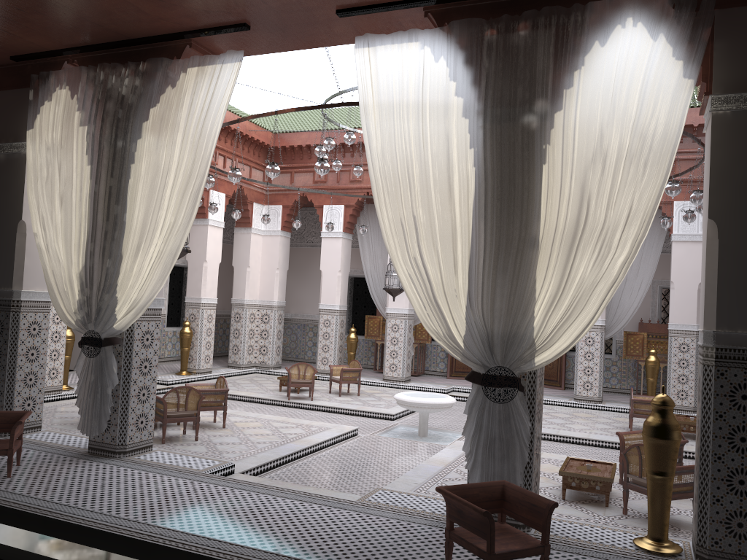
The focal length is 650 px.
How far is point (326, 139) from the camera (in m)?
4.178
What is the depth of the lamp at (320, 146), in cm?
444.1
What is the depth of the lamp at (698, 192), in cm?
378.1
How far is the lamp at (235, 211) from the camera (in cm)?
525.9
